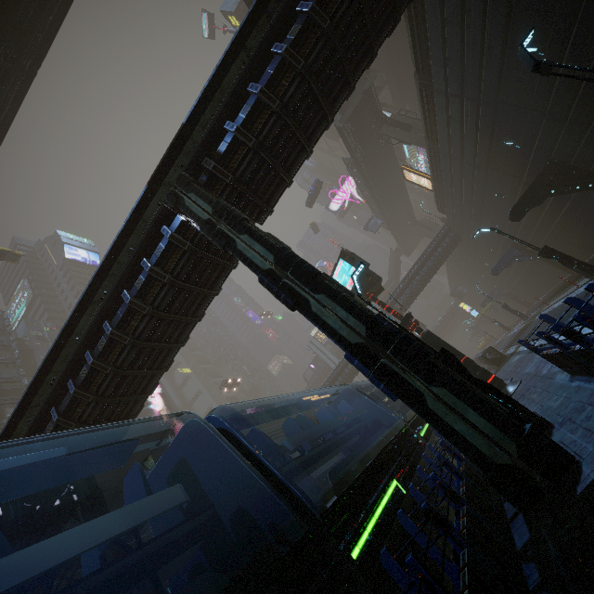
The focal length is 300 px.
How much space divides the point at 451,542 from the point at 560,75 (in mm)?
10644

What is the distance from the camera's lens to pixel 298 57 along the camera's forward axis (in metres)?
8.94

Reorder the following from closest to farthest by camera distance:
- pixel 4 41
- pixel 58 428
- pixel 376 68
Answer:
pixel 58 428 < pixel 4 41 < pixel 376 68

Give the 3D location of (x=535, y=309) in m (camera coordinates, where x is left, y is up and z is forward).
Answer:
(-24.76, -1.30, 30.89)

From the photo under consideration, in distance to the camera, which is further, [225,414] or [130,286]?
[225,414]

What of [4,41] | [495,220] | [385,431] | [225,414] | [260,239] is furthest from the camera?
[225,414]

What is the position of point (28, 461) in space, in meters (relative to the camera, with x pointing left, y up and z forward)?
(3.40, -2.08, 3.76)

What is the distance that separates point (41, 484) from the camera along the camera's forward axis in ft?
13.3

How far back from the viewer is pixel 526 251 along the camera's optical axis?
1027 inches

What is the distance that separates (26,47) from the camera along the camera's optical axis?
57.0ft

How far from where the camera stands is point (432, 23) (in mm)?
13695

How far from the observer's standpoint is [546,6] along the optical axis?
10.7 metres

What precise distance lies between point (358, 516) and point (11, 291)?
99230mm

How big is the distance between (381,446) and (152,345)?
902 centimetres

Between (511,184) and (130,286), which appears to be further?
(511,184)

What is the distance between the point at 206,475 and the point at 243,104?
10.3 metres

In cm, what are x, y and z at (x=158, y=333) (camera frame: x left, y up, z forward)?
(517, -137, 1106)

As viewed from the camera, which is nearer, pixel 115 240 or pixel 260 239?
pixel 260 239

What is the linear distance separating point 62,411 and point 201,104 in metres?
11.8

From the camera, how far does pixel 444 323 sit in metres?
77.3

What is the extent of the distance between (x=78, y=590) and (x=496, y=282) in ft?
163

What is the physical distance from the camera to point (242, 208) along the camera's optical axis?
414 inches

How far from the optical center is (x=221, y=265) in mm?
11289
